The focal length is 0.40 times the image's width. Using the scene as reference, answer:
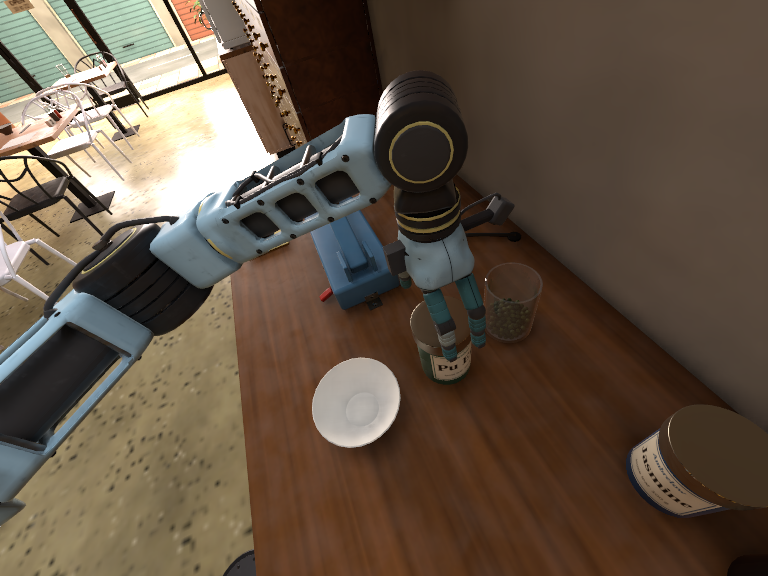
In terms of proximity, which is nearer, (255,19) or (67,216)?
(255,19)

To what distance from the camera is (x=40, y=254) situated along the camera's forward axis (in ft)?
9.654

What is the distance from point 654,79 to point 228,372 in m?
1.896

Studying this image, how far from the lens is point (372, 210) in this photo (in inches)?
33.42

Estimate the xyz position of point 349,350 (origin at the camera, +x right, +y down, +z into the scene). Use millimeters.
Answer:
(-63, 113, 589)

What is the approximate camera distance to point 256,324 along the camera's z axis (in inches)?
26.47

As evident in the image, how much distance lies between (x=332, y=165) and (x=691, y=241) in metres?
0.435

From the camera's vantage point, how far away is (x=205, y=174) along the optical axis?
336.0 centimetres

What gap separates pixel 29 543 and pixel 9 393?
6.260 ft

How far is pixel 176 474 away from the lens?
56.41 inches

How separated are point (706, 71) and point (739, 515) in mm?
468

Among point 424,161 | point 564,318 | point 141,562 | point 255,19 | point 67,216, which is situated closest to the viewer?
point 424,161

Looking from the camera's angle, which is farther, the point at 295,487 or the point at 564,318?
the point at 564,318

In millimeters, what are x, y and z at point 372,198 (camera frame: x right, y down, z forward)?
(-9, -71, 257)

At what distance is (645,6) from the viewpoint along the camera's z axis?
1.107ft

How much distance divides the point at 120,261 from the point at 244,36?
3.103 m

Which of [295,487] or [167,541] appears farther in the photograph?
[167,541]

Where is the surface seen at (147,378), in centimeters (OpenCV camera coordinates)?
(-131.3, 50.2, 180.5)

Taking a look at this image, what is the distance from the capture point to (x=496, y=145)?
0.671m

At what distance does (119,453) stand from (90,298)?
1791mm

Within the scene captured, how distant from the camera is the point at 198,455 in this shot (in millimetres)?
1469

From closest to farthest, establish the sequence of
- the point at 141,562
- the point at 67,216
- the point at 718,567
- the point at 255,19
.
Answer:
the point at 718,567, the point at 255,19, the point at 141,562, the point at 67,216

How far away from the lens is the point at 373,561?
39.3 cm
